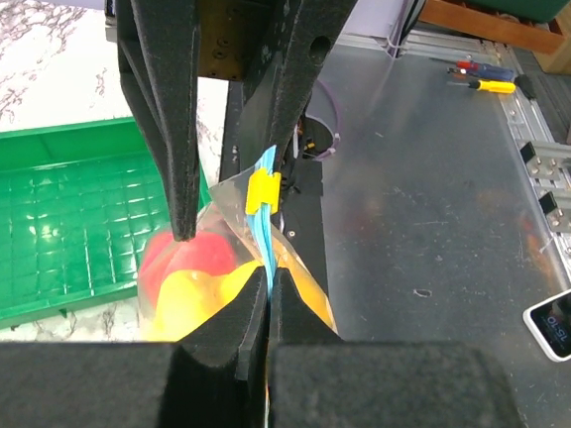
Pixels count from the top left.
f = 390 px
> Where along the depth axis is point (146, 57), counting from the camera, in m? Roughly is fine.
~0.12 metres
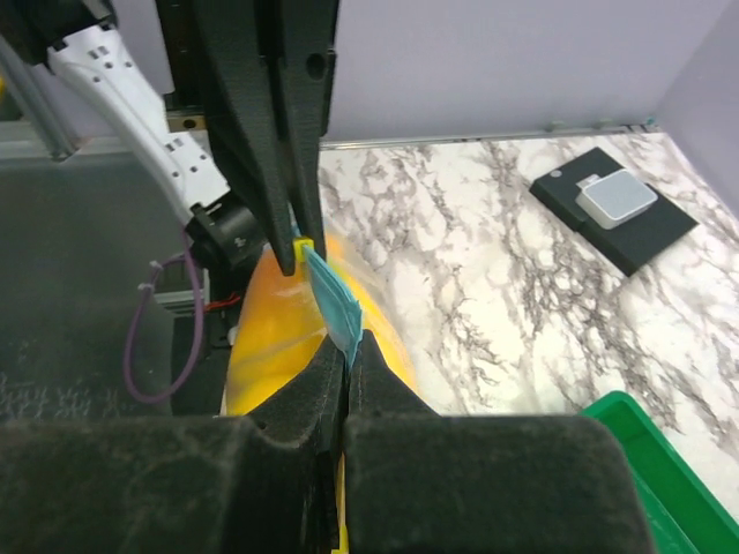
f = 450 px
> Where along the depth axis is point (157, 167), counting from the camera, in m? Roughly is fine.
~0.44 metres
